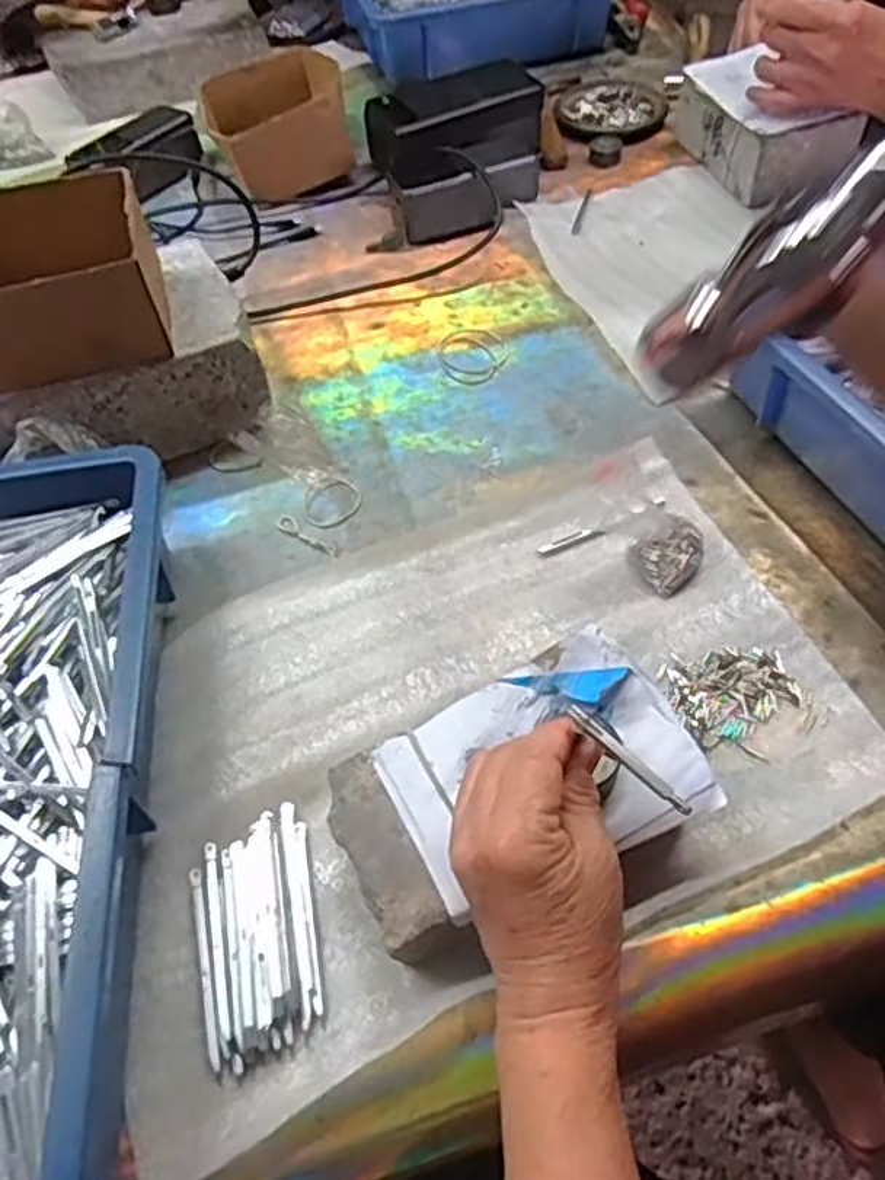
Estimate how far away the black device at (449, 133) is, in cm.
74.6
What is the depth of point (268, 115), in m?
0.771
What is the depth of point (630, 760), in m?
0.317
